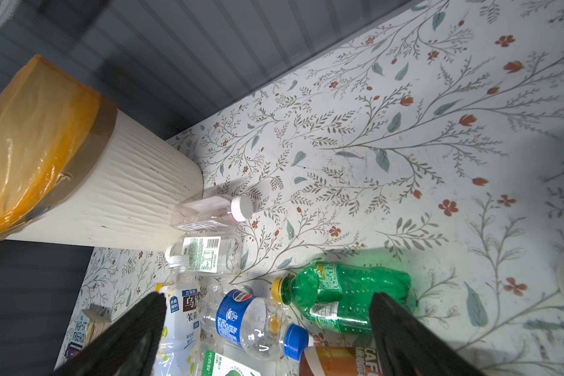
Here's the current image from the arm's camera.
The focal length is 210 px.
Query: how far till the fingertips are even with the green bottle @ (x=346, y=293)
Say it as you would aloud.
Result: Ninety millimetres
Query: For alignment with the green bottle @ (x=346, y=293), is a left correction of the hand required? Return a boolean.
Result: False
